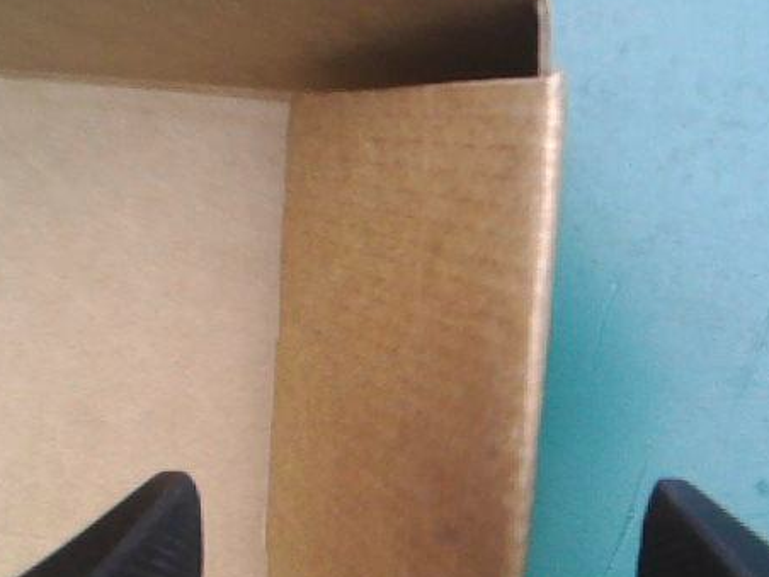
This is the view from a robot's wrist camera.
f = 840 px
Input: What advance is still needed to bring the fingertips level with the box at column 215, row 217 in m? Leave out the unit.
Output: 0.132
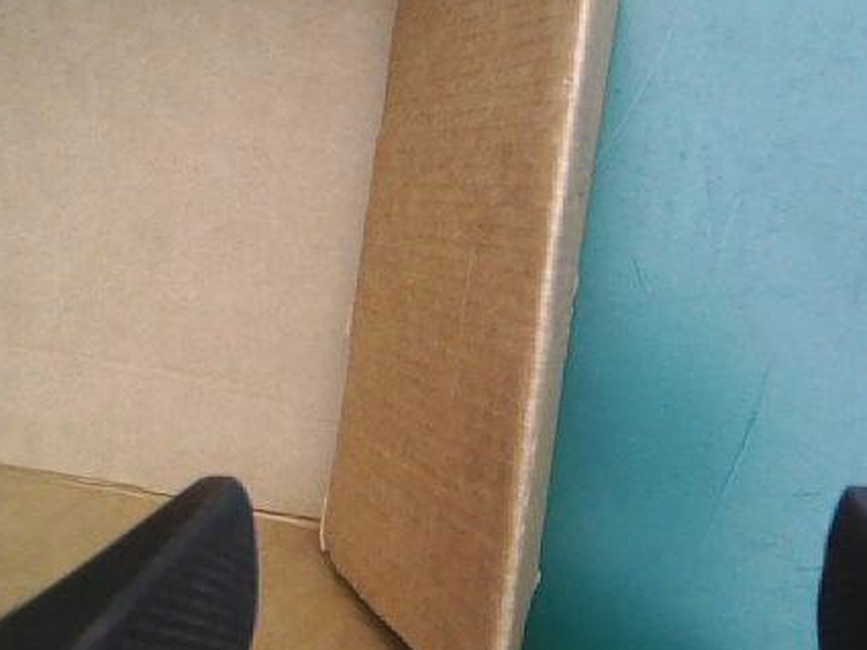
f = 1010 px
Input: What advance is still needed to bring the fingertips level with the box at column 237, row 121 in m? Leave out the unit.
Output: 0.210
